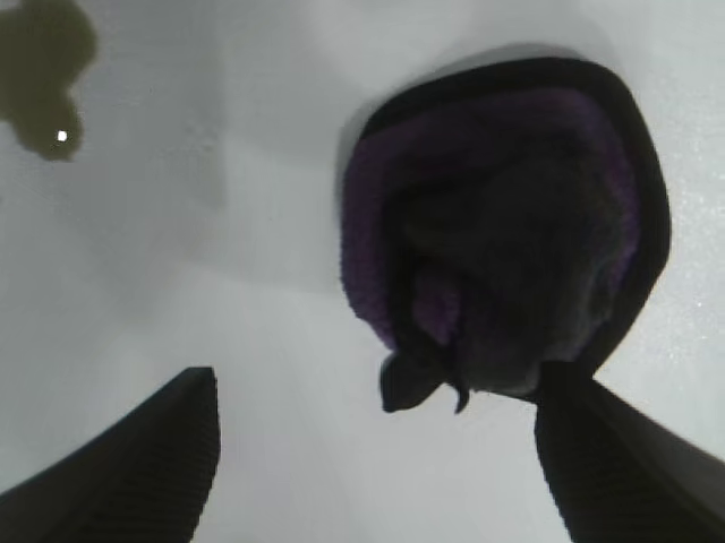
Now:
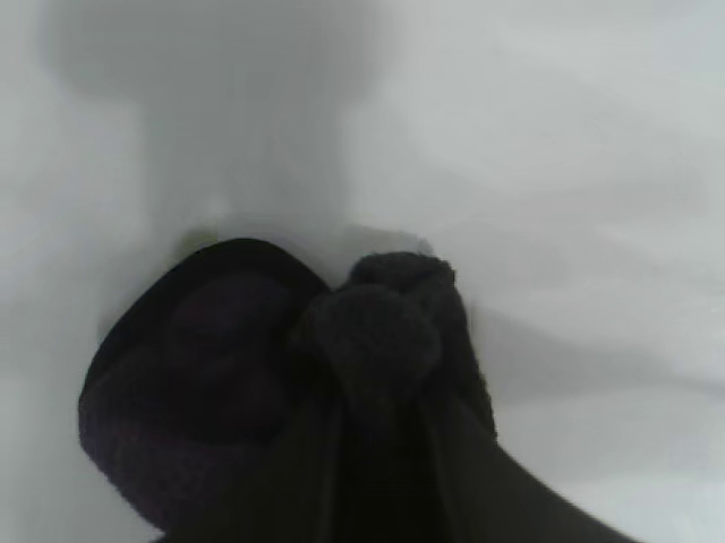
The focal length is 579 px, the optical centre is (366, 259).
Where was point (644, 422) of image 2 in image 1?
[323, 83]
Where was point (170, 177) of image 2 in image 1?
out of view
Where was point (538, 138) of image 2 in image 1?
out of view
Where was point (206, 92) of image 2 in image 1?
out of view
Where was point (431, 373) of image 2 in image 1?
on the gripper
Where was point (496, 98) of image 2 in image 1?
out of view
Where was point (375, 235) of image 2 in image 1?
out of view
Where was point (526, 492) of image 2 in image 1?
on the gripper
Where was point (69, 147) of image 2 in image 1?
out of view
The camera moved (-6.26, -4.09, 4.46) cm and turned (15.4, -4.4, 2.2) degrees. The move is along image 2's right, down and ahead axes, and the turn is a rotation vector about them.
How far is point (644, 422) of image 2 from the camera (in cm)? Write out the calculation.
Same point in image 1: (323, 83)
Lens distortion: small
With the camera's turn undone = (323, 83) rotated by (-15.4, 4.4, -2.2) degrees = (365, 245)
Parallax in x = 365 - 644 = -279 px
Pixels from centre = 365 - 366 = -1 px
Depth = (focal length * move right - pixels from centre * move ahead) / parallax = (579 * (-6.26) - (-1) * 4.46) / (-279) = (-3624.54 - (-4.46)) / (-279) = -3620.08 / (-279) = 13.0 cm
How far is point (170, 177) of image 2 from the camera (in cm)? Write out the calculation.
Same point in image 1: out of view, so can't triangulate
Depth ~ 15.5 cm
